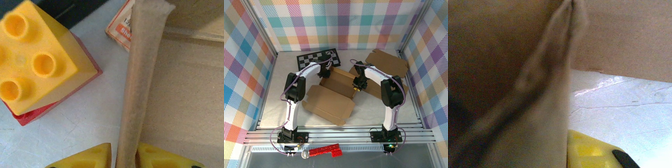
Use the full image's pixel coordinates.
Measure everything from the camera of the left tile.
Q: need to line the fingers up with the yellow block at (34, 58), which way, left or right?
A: Left.
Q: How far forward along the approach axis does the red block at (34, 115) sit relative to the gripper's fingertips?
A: 1.7 centimeters.
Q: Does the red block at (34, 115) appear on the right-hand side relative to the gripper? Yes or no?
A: No.
